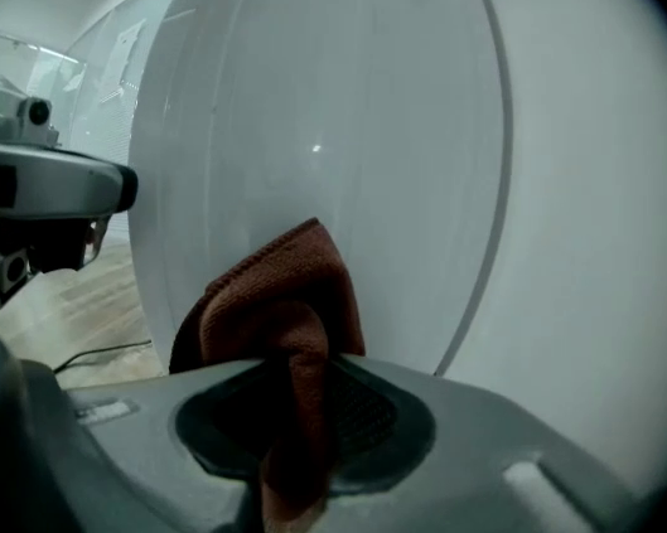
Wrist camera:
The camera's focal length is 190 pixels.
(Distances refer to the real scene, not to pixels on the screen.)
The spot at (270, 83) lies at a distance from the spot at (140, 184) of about 11.8 centimetres.
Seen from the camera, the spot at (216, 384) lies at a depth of 5.8 centimetres.
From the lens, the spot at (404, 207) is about 13.9 centimetres away.
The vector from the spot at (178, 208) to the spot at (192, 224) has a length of 1.6 centimetres.
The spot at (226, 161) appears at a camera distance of 10.3 centimetres.
